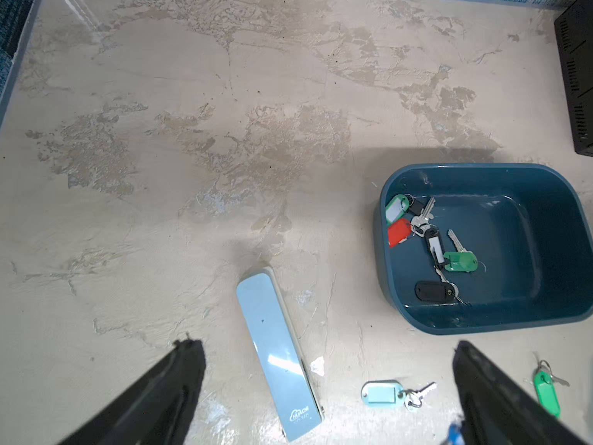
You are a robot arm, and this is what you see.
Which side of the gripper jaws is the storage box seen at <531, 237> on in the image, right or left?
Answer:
Right.
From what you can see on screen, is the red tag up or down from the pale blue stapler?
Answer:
Up.
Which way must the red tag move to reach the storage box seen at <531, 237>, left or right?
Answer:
Right.
